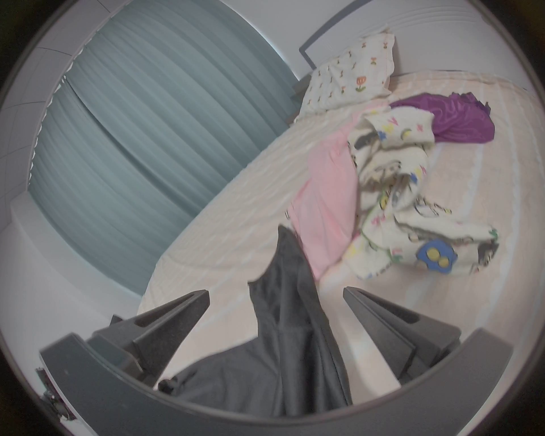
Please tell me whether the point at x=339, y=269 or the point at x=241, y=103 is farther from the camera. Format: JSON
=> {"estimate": "point at x=241, y=103"}
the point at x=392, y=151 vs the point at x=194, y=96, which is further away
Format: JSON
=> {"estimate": "point at x=194, y=96"}
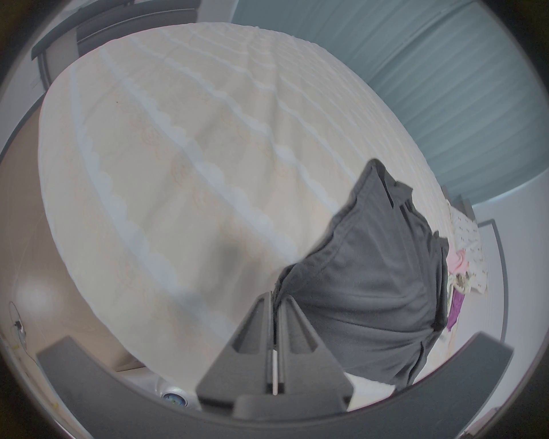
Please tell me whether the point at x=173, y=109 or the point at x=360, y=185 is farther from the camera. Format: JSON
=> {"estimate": "point at x=360, y=185"}
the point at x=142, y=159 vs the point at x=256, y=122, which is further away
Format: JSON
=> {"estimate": "point at x=256, y=122"}
